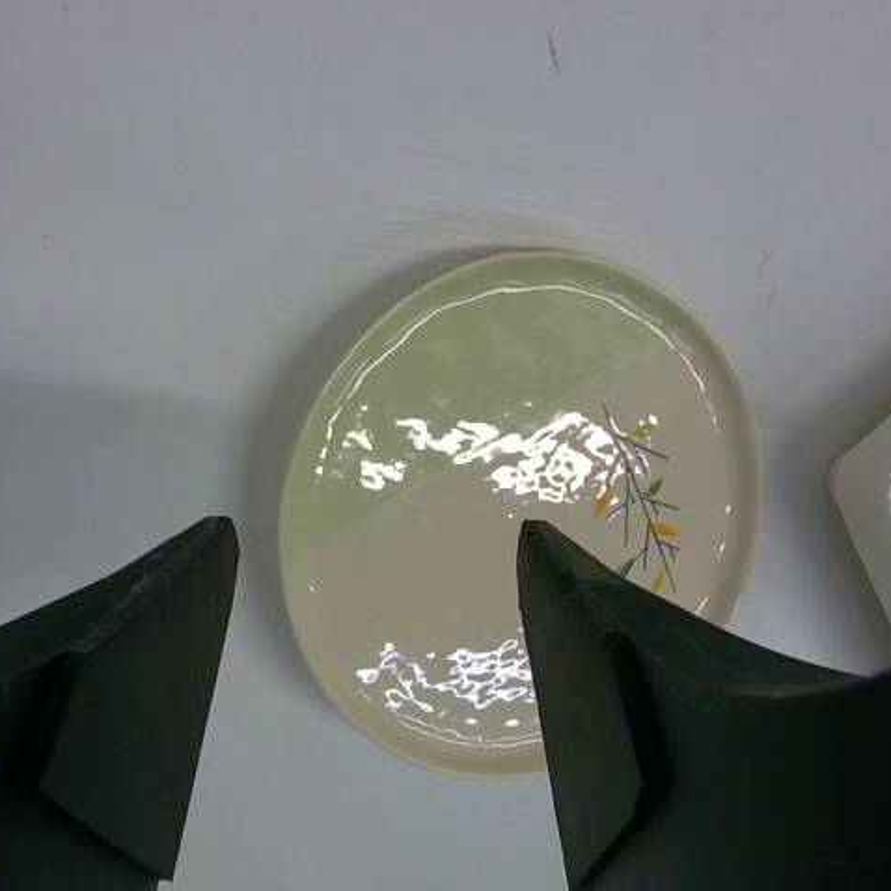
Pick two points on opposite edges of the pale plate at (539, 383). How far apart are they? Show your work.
Real size ≈ 20.6 cm
Edges: (310, 663), (712, 342)
Apparent size = √((712 - 310)² + (663 - 342)²) = 514 px
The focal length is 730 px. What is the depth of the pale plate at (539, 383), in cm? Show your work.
Distance from the camera = focal length × real size / apparent size = 730 × 20.6 / 514 = 29.3 cm
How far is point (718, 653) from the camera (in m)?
0.079
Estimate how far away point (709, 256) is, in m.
0.314
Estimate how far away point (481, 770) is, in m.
0.292
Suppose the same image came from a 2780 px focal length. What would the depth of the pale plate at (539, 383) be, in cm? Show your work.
Distance from the camera = focal length × real size / apparent size = 2780 × 20.6 / 514 = 111.4 cm
